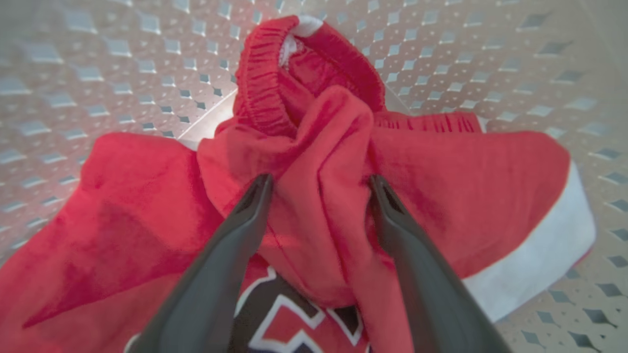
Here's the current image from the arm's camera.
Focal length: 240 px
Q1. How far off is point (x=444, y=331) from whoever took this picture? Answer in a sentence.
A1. In camera coordinates, point (x=444, y=331) has a depth of 2.2 inches.

